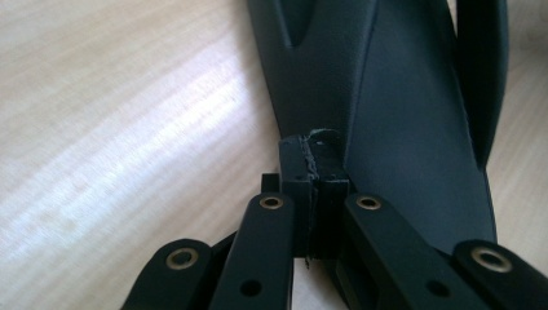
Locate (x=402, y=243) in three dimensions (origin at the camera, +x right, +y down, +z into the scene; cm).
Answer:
(2.8, 1.9, 6.0)

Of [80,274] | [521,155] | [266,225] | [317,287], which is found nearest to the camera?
[266,225]

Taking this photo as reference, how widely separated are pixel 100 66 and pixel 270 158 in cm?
8.1

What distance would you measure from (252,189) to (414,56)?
118 mm

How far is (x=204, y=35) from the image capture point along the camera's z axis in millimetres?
132

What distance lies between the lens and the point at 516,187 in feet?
0.571

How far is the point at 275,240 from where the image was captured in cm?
6.1

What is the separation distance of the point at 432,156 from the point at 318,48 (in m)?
0.085

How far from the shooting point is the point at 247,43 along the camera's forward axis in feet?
0.453

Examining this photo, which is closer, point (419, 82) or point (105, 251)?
point (105, 251)

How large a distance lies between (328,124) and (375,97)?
0.060 metres

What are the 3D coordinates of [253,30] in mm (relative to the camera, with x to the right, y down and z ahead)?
(-10, -61, 137)

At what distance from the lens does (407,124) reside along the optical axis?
0.484 ft

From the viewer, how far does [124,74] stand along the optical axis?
0.117 metres

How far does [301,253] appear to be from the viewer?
0.270 ft

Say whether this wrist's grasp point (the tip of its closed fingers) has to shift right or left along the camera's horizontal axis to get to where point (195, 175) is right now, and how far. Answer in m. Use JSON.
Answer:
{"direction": "left", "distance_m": 0.043}

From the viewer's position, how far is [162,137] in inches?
4.60

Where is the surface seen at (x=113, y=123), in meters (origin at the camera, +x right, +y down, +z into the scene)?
(-0.065, -0.013, 0.112)

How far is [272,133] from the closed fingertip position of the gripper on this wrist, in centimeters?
2.6

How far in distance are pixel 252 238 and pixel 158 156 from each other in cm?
7.0

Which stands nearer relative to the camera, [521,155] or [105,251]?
[105,251]

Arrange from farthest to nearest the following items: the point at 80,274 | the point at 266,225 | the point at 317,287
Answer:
the point at 317,287
the point at 80,274
the point at 266,225

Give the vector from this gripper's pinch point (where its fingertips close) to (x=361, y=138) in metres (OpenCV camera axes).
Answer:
(0.032, -0.010, 0.022)

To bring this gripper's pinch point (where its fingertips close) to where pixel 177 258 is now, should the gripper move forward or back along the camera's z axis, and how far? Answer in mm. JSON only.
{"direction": "back", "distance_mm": 50}

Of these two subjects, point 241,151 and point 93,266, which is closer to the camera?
point 93,266

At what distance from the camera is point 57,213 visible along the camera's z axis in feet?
0.330
